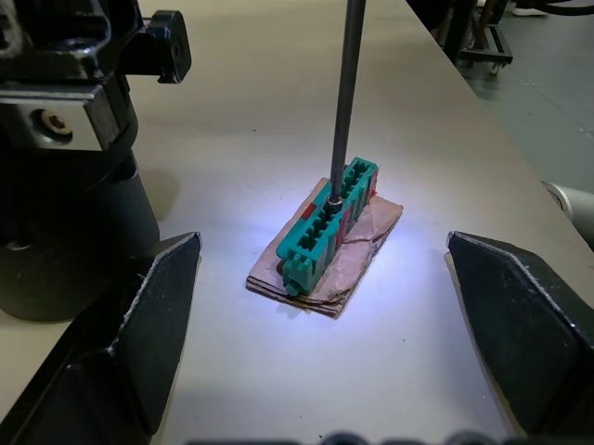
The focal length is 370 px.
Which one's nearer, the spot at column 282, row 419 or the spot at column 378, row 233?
The spot at column 282, row 419.
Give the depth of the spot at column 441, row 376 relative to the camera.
Approx. 8.5 cm.
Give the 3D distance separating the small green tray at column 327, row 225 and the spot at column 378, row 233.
Approx. 2.2 cm.
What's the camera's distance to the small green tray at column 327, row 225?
Approx. 9.9 cm.
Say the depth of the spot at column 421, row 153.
Approx. 14.6 cm.
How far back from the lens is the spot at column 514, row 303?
Approx. 7.3 cm.
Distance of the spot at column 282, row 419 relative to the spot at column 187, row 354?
Approx. 2.7 cm.
